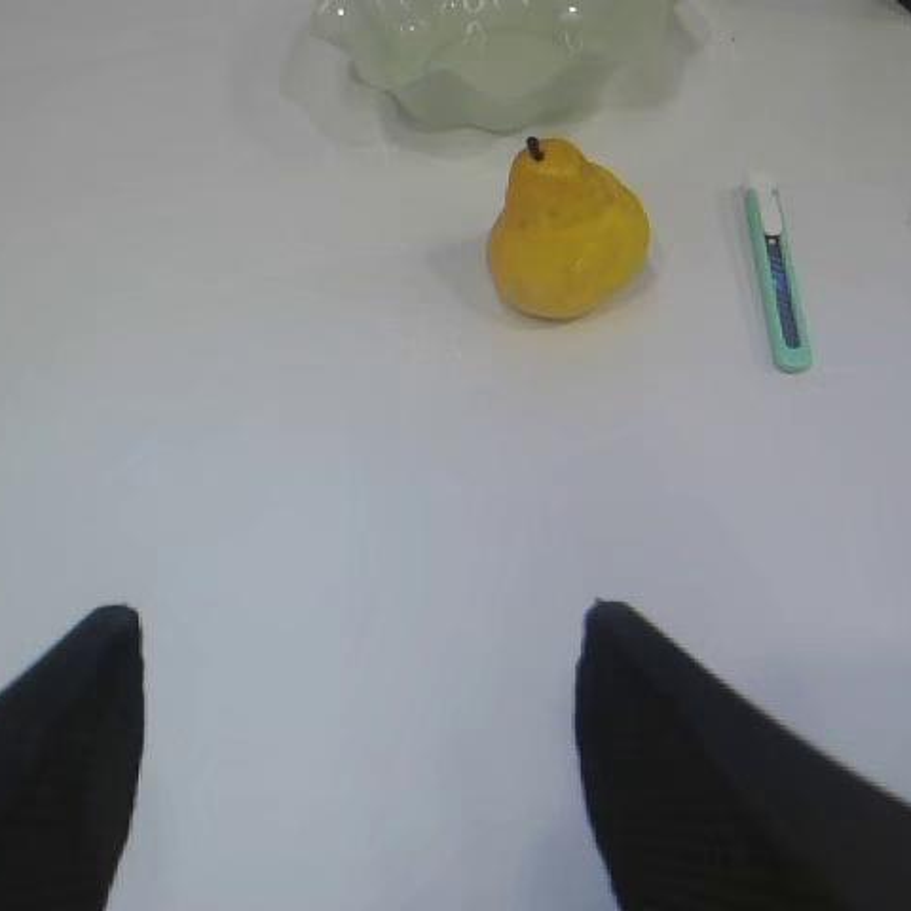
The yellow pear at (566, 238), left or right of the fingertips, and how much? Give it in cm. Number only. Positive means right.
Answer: 9.6
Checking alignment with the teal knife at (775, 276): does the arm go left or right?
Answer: right
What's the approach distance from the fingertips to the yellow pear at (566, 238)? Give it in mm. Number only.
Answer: 316
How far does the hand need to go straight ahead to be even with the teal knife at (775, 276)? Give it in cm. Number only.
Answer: 34.6
